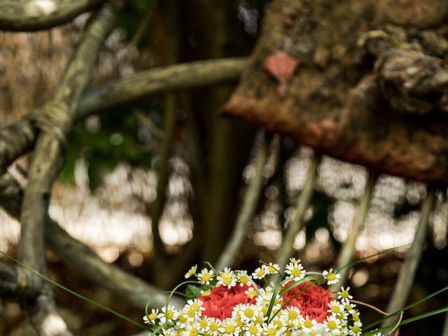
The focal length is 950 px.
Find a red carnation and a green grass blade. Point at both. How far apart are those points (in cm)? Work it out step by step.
Red carnation: at (224, 301), depth ≈ 97.9 cm
Green grass blade: at (372, 256), depth ≈ 104.6 cm
Offset across the image ≈ 16.7 cm
Depth offset = 104.6 - 97.9 = 6.7 cm
Total distance = √(offset across the image² + depth offset²) = √(16.7² + 6.7²) = 18.0 cm
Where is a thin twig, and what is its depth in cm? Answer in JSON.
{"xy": [412, 256], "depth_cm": 132.9}
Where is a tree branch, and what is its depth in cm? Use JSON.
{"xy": [158, 82], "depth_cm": 140.8}
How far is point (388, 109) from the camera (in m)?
1.280
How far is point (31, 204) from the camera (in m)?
1.212
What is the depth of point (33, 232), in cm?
119.4
